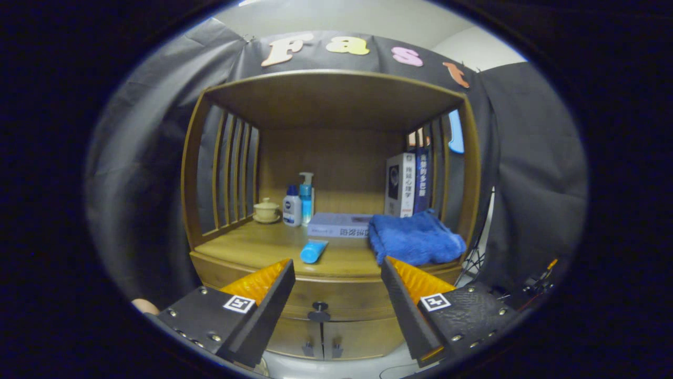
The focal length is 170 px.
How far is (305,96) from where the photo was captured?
12.44 inches

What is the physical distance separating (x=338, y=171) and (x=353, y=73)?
1.292 ft

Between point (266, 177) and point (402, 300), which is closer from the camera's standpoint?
point (402, 300)

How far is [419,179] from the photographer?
40.9 cm

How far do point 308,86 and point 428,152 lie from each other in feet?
1.135

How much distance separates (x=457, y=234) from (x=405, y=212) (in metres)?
0.165

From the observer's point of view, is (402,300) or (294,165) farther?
(294,165)

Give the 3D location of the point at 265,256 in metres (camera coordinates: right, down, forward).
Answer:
(-0.145, 0.131, 0.289)

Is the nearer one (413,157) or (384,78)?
(384,78)

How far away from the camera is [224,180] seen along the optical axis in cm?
37.7

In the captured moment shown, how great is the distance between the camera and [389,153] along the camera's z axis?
0.586 metres

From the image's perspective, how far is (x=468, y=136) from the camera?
0.797 ft

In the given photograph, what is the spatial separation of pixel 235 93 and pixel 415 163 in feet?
1.582

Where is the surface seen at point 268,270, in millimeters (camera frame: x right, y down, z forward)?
(-57, 66, 115)

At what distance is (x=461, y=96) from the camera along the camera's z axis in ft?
0.729

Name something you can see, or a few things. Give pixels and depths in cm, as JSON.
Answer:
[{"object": "flat white box", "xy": [339, 225], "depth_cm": 43.7}, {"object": "light blue tube", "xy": [314, 251], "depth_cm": 27.2}, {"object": "saucer", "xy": [262, 221], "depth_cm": 48.9}, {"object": "small dark round knob", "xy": [319, 310], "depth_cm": 22.2}, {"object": "folded blue towel", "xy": [415, 238], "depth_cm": 27.2}, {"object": "closed wooden drawer", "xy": [342, 300], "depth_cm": 23.7}]

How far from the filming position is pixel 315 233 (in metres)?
0.430

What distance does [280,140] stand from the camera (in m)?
0.573
